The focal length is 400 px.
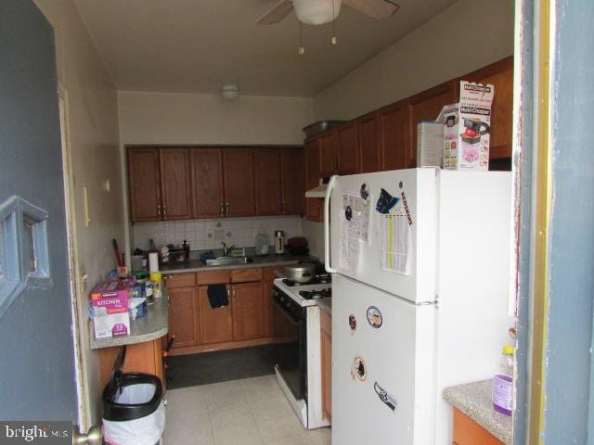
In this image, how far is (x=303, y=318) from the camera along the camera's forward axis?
252 cm

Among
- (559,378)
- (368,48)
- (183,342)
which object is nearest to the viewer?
(559,378)

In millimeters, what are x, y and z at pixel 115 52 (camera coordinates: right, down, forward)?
(-1302, -1222, 2852)

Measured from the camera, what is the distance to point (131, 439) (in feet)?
6.19

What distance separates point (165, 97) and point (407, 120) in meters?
2.67

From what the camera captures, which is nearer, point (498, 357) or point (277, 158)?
point (498, 357)

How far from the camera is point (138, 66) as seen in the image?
3.15 meters

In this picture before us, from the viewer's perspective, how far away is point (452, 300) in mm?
1420

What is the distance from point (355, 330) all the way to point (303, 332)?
78 cm

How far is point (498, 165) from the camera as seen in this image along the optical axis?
1.79 meters

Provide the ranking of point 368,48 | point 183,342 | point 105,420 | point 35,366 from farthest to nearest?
point 183,342 → point 368,48 → point 105,420 → point 35,366

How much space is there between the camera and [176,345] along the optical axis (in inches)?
153

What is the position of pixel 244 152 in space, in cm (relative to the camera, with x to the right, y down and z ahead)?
(-57, -76, 432)

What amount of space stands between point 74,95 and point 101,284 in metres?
1.09

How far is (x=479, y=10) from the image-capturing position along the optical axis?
2049mm

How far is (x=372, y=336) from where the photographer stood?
5.45 feet

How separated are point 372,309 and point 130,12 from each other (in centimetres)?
208

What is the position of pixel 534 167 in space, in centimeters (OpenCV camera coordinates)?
(25, -6, 42)

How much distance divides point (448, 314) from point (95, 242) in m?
2.03

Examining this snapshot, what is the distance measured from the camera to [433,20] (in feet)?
7.80

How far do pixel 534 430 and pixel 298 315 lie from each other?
2.20 m

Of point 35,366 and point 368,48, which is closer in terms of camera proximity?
point 35,366

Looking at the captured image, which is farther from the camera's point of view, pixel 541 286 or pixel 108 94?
pixel 108 94
